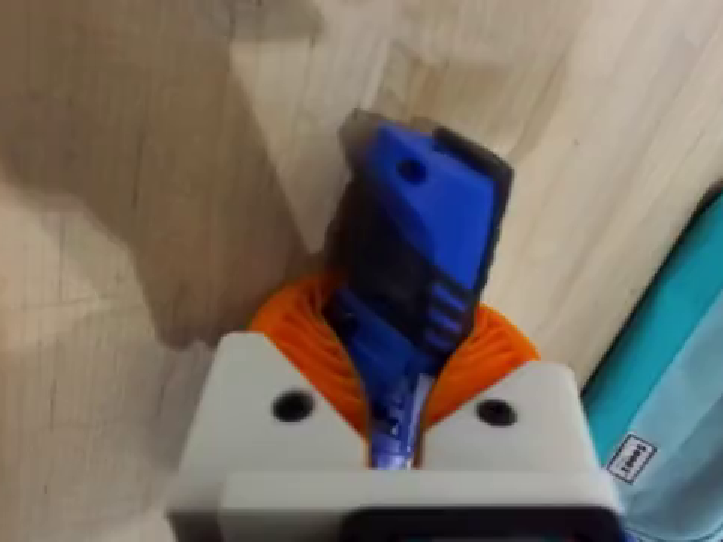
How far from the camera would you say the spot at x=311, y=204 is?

~0.176 metres

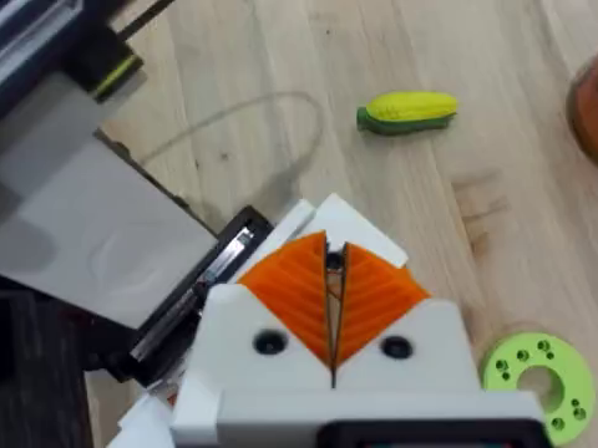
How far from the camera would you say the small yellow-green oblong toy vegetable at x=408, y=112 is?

~0.400 metres

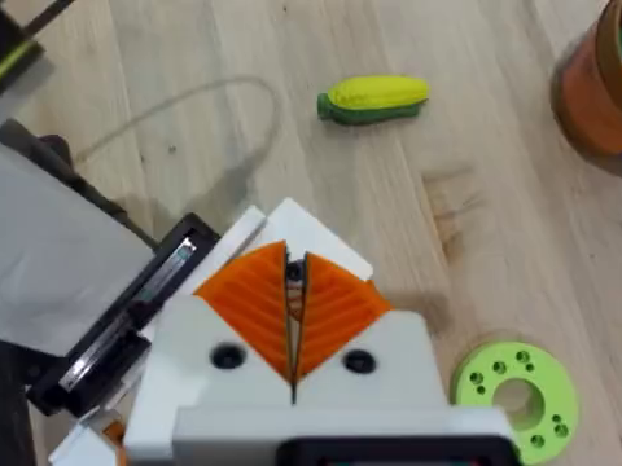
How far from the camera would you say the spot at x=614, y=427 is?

~0.386 metres

